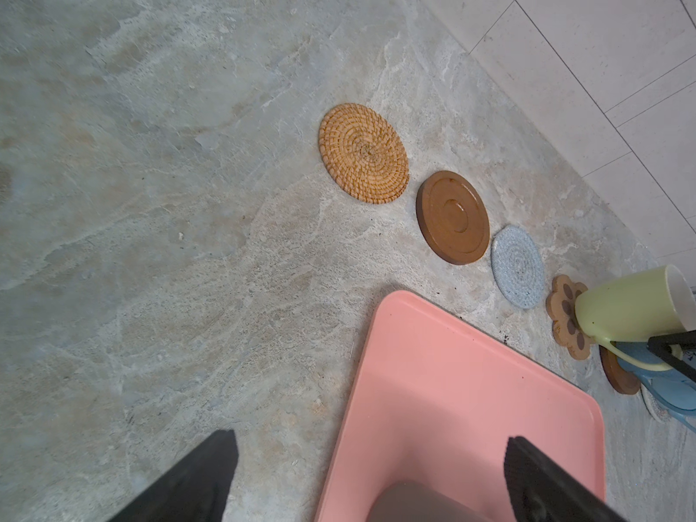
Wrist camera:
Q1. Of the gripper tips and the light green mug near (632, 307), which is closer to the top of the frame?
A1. The light green mug near (632, 307).

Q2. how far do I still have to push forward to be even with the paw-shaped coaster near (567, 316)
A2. 0.296 m.

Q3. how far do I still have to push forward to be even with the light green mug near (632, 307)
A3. 0.247 m.

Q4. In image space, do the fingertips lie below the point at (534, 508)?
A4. No.

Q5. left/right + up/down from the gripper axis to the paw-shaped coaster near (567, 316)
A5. 0.293 m right / 0.153 m down.

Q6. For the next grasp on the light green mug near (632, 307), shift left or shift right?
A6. Right.

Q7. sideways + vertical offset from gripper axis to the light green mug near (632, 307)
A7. 0.333 m right / 0.108 m down.

